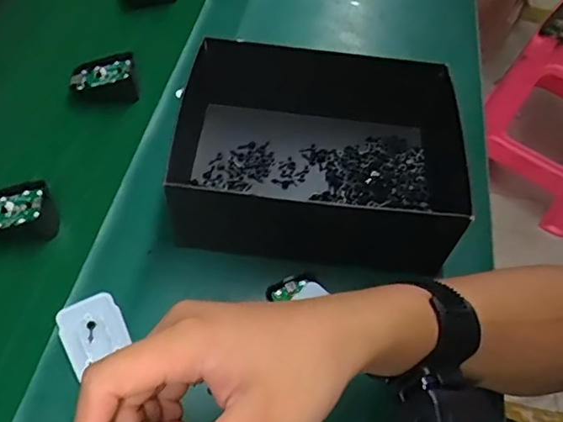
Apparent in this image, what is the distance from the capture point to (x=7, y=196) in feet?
1.464

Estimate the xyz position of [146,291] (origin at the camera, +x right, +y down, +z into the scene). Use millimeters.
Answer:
(-112, 67, 437)

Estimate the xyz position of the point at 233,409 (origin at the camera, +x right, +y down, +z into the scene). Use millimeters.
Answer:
(-21, 87, 230)

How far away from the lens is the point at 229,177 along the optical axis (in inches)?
19.50

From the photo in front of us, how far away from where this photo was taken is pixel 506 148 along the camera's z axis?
4.512 feet

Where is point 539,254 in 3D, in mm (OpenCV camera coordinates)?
(720, 121, 1470)

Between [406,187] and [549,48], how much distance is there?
3.143ft

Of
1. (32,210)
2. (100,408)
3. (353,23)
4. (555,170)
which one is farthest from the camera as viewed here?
(555,170)

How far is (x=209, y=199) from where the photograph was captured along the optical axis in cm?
39.2

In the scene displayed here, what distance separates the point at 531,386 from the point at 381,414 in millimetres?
109

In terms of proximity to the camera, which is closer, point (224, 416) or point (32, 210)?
point (224, 416)

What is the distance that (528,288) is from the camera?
0.373 metres

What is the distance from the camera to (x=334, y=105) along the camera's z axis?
1.793ft

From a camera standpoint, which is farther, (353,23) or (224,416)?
(353,23)

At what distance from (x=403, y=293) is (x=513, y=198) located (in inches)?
52.42

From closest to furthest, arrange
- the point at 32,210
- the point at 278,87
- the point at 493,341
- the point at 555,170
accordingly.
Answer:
the point at 493,341 → the point at 32,210 → the point at 278,87 → the point at 555,170

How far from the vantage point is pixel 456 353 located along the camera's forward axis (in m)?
0.314

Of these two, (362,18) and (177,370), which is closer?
(177,370)

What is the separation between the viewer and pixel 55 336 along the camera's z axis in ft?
1.291

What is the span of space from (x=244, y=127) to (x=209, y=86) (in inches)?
2.13

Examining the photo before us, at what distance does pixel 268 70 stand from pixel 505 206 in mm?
1175

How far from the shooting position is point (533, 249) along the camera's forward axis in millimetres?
1453

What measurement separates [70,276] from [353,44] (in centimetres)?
44.9
